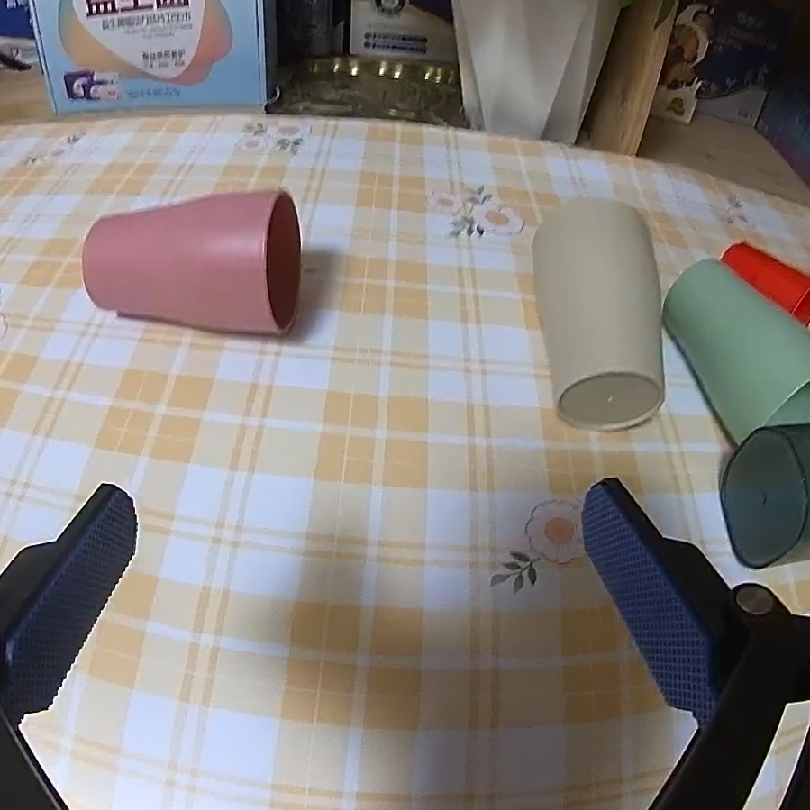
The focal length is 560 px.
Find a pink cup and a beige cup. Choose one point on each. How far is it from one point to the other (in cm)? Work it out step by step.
Pink cup: pixel (216, 261), depth: about 24.3 cm
Beige cup: pixel (596, 282), depth: about 24.4 cm
Difference across the image: about 17.6 cm
Depth difference = 24.4 - 24.3 = 0.1 cm
Distance = sqrt(difference across the image^2 + depth difference^2) = sqrt(17.6^2 + 0.1^2) = 17.6 cm
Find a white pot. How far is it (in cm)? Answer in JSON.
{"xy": [532, 50], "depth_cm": 41.5}
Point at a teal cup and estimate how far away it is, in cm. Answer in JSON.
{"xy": [762, 371], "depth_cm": 21.2}
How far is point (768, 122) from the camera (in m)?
0.622
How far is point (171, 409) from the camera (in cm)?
25.2
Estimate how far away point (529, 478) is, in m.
0.235
